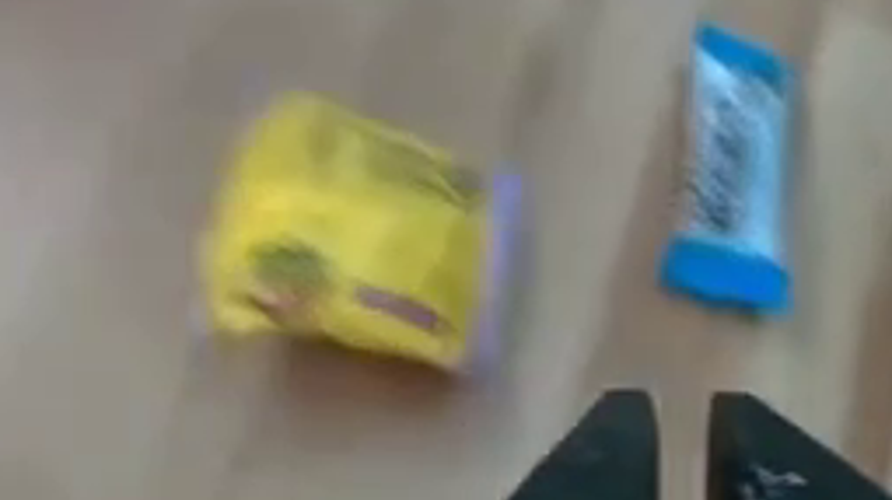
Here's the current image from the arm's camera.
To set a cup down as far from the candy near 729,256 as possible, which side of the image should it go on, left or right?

left

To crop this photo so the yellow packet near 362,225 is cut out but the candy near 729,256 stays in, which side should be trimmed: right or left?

left

